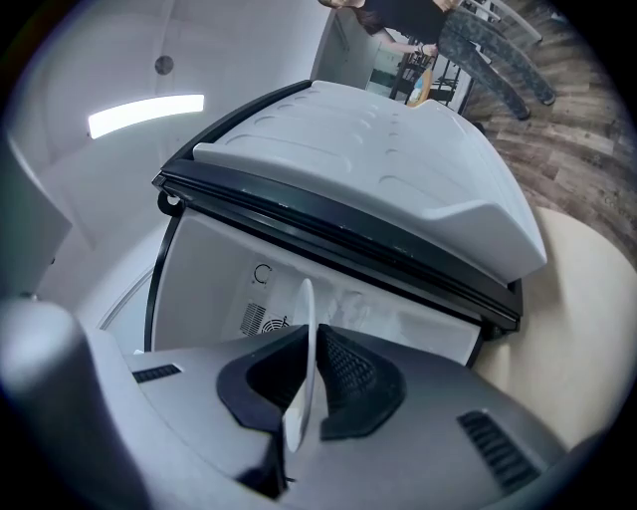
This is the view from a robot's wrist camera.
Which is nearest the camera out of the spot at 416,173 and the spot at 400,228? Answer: spot at 400,228
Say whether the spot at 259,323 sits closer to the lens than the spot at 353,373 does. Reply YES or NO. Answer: NO
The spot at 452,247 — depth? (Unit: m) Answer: 0.082
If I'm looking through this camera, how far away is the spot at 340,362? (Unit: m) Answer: 0.077
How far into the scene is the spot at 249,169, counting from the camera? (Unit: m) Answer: 0.102
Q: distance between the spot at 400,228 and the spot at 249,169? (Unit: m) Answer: 0.117
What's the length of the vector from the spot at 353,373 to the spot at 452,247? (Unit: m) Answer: 0.100
